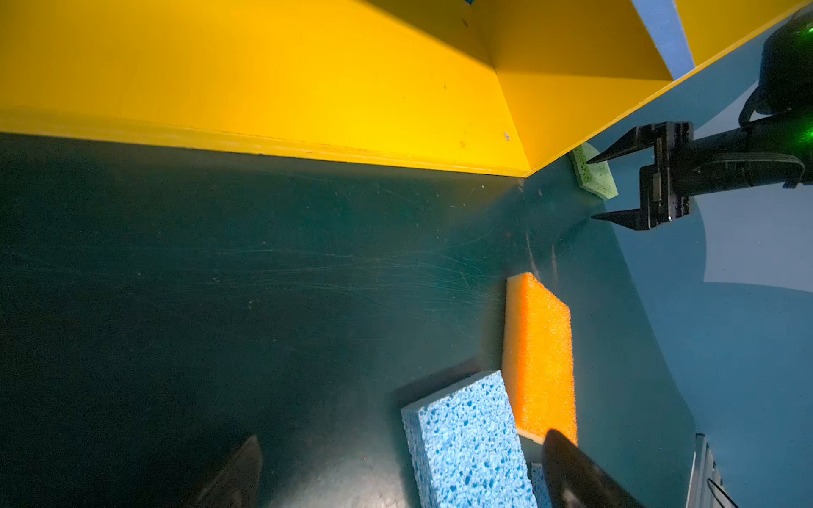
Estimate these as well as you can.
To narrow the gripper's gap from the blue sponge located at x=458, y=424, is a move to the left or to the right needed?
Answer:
right
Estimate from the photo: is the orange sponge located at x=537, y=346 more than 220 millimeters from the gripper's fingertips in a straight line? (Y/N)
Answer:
N.
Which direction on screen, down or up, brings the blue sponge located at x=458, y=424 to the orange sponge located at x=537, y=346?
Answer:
up
